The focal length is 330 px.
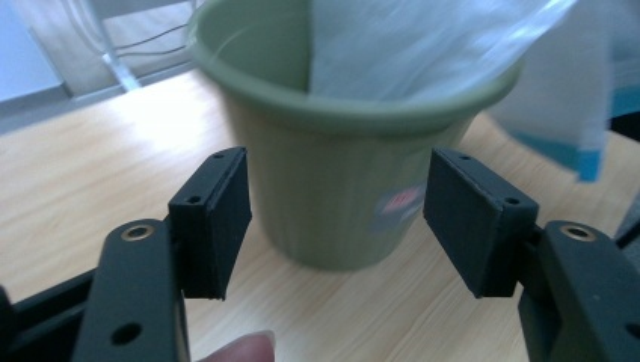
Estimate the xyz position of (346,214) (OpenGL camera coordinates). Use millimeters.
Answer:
(19, -24, -233)

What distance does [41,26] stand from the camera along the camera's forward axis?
79.83 inches

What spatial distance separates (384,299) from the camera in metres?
0.29

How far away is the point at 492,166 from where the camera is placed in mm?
415

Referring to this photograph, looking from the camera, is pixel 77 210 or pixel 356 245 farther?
pixel 77 210

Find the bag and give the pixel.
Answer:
(423, 46)

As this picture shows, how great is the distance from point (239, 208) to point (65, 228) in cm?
33.8

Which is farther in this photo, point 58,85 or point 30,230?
point 58,85

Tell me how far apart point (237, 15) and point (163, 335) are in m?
0.27

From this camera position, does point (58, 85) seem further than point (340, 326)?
Yes

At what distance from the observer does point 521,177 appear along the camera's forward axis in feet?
1.31

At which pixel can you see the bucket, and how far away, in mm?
(340, 187), 209 mm

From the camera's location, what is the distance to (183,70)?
1.76 metres

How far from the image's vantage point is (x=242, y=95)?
0.539ft

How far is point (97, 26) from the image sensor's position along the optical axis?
155.3 cm

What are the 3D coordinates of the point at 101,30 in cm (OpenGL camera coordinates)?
(-105.8, 73.0, -157.6)

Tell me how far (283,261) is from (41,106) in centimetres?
175.0

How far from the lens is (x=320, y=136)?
17.4 cm

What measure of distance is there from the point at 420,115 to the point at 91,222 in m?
0.35
